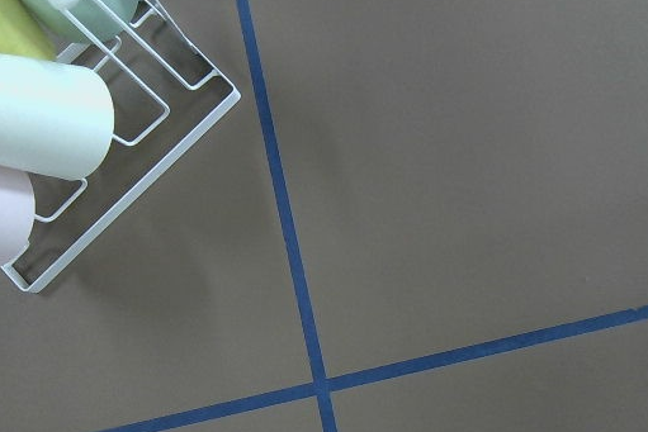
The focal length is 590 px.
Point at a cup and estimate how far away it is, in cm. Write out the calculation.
Position in the image: (46, 115)
Edges: (33, 171), (49, 62)
Size in pixels = sqrt((49 - 33)**2 + (171 - 62)**2) = 110 px
Actual size ~ 6.7 cm
Depth = focal length * actual size / size in pixels = 590 * 6.7 / 110 = 35.9 cm
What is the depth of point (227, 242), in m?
0.45
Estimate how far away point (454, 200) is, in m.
0.45
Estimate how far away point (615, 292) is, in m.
0.43
